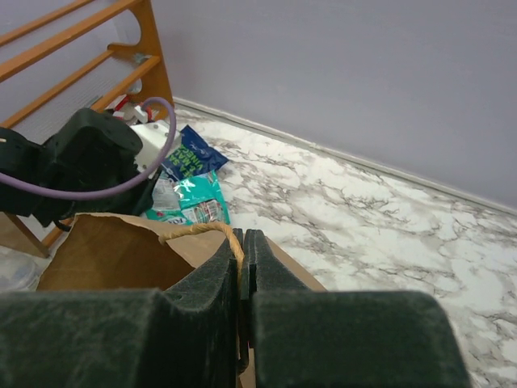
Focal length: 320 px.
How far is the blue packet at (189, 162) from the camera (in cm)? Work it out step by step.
True size ≈ 10.6 cm
Endpoints: (175, 180), (206, 143)
Size in pixels = √((206 − 175)² + (180 − 143)²) = 48 px
Depth = focal length × true size / size in pixels = 320 × 10.6 / 48 = 70.7 cm
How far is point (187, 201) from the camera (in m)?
0.589
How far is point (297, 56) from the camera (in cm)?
65.7
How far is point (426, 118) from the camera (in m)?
0.609
